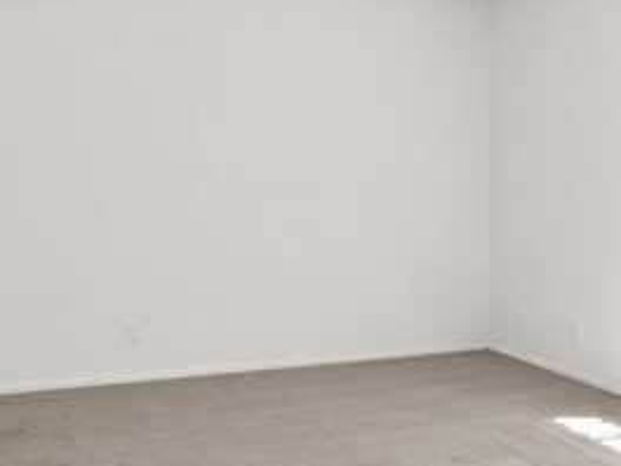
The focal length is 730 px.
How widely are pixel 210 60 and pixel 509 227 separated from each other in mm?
2607

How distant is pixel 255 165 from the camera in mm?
5277

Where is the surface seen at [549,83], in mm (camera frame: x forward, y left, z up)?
(5091, -1729, 1079)

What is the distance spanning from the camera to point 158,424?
13.5 ft

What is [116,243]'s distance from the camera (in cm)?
498

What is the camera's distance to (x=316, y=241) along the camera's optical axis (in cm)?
548

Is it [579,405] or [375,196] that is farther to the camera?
[375,196]

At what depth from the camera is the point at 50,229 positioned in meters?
4.83

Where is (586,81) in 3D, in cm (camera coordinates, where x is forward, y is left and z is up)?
(470, -185, 102)

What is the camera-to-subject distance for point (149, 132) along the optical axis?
197 inches

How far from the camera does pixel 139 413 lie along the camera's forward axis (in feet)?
14.2

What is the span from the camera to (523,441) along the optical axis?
3.73 m

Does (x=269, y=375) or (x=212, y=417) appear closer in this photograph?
(x=212, y=417)

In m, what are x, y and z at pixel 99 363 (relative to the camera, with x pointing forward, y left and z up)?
(5.00, 1.35, -0.84)

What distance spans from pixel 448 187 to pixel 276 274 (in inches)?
62.2

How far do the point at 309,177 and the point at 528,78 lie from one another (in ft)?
5.94

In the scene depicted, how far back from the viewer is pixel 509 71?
5.60m

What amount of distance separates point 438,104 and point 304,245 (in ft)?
5.21

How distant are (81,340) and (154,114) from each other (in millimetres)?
1549

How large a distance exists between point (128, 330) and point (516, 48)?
11.5ft
